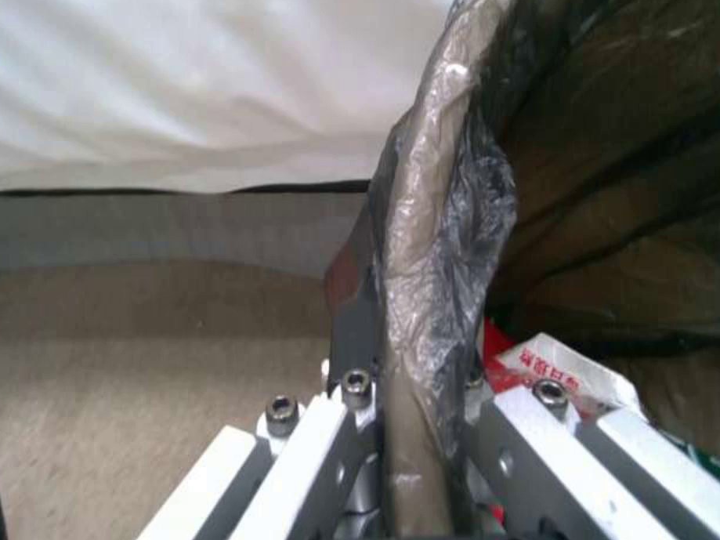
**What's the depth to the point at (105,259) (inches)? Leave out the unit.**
23.3

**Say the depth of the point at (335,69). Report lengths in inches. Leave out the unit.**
10.8

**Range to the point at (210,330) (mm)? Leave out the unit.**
561

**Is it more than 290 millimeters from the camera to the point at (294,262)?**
Yep

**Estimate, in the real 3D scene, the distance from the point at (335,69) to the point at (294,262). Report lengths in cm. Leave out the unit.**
34.0

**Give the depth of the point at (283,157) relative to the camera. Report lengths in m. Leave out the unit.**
0.340

